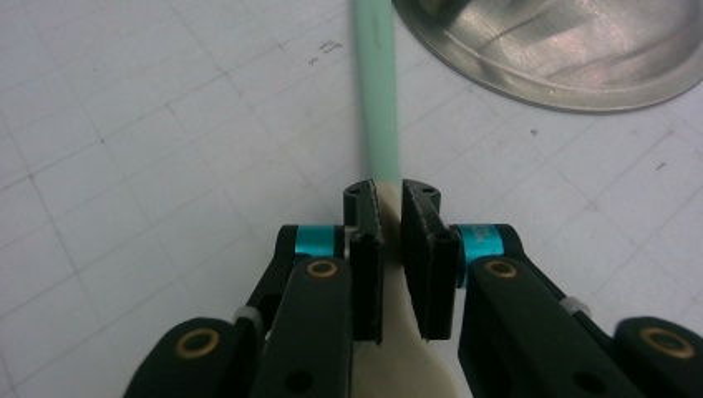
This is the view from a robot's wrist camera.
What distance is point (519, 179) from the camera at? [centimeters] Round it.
The camera is 12 centimeters from point (519, 179).
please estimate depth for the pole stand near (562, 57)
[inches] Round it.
About 5 inches from the camera.
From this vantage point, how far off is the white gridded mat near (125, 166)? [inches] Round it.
5 inches, roughly.
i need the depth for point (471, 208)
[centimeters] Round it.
Depth: 12 centimeters.
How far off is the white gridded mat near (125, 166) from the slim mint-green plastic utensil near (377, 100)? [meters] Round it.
About 0.09 meters, straight-line.
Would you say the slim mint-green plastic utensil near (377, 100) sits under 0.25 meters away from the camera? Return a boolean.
true
